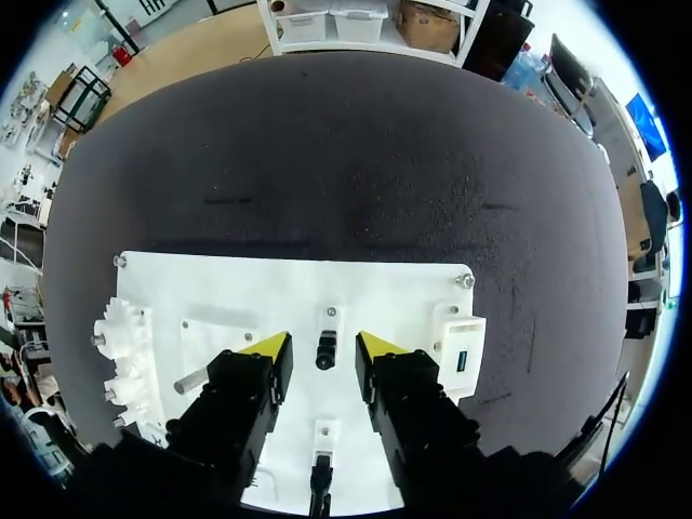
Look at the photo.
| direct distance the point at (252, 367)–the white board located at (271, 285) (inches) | 2.4 |
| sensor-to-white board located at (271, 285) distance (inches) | 5.4 |
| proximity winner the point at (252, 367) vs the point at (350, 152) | point at (252, 367) |
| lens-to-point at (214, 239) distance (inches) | 5.9 |
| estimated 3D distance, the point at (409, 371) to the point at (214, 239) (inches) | 5.8 |
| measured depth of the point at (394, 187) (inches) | 5.9 |
